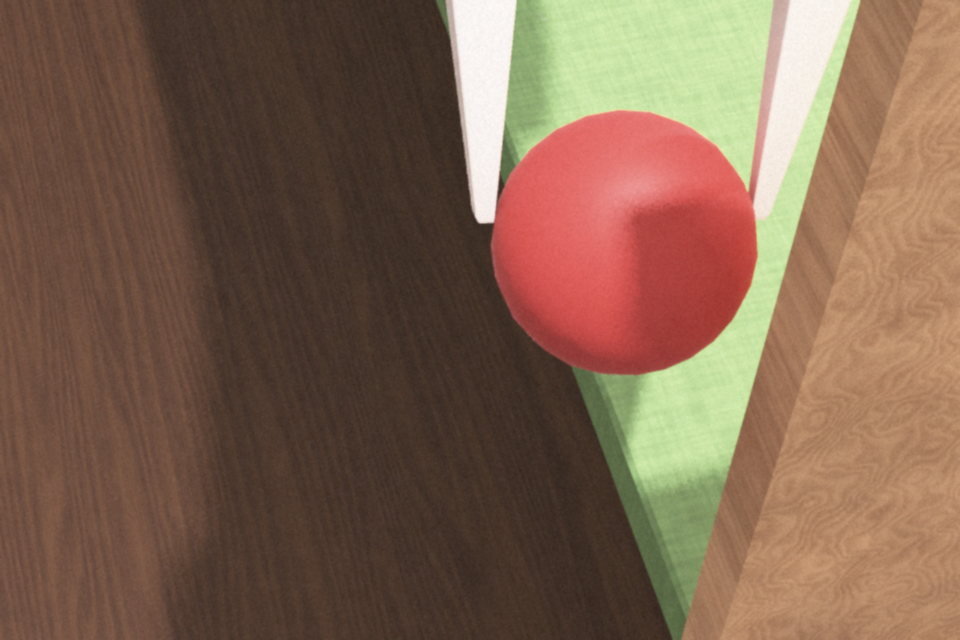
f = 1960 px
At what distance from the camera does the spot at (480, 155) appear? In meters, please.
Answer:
0.502 m
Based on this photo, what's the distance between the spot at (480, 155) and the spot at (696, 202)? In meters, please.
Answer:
0.057 m
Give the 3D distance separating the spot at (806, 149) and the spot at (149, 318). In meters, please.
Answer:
1.112 m
